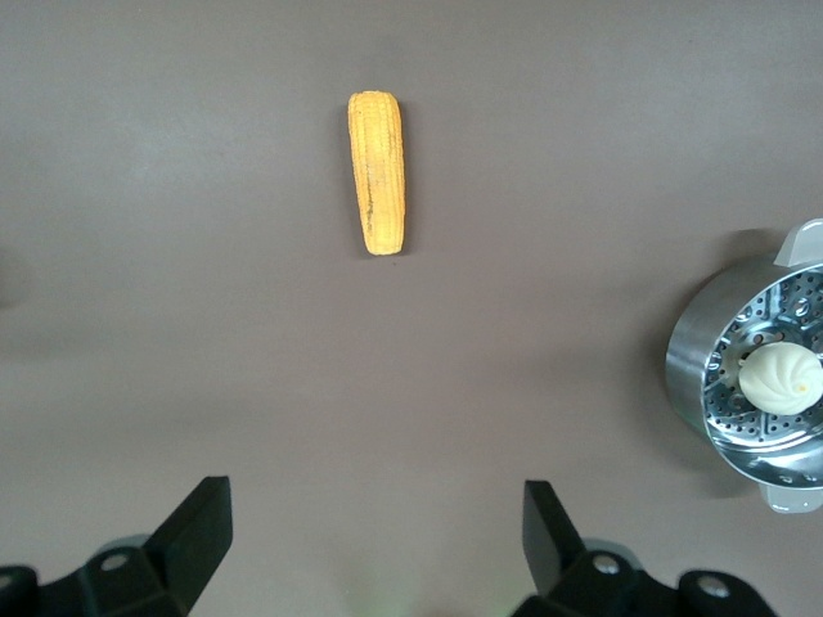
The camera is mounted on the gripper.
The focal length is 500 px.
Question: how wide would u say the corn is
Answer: Just about 46 mm.

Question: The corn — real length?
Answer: 151 mm end to end.

